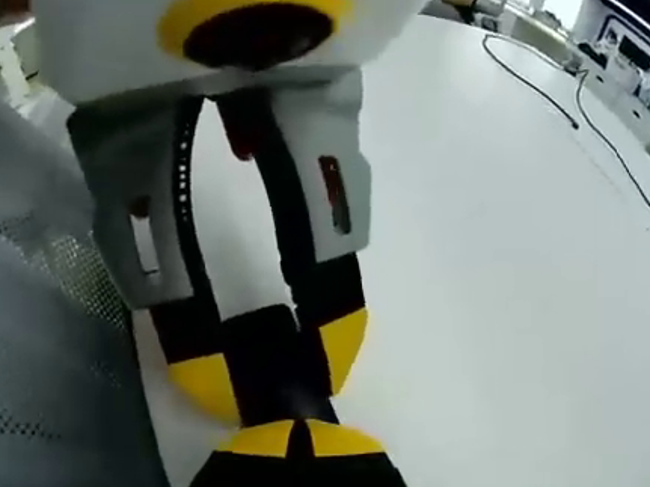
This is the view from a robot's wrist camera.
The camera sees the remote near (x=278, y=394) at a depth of 12.5 cm.
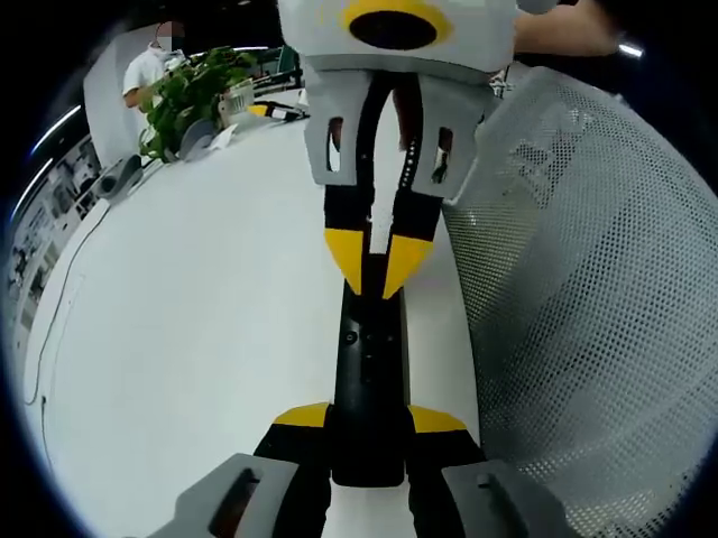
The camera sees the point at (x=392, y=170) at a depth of 28.0 cm.
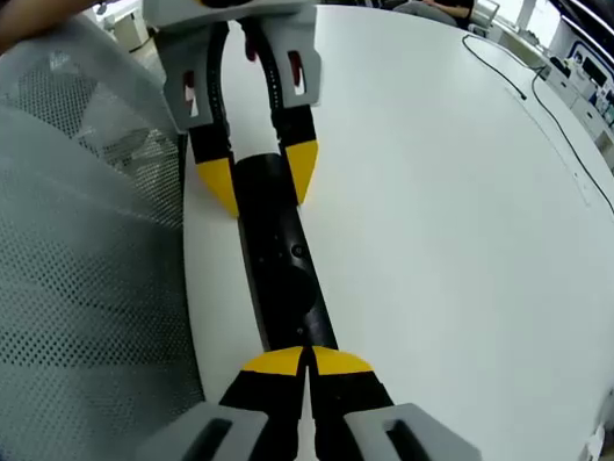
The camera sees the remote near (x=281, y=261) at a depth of 14.2 cm.
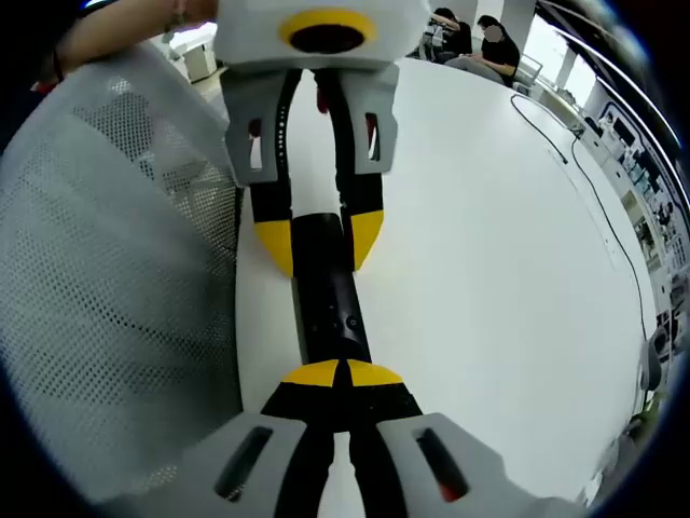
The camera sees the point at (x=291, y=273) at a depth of 14.5 cm.
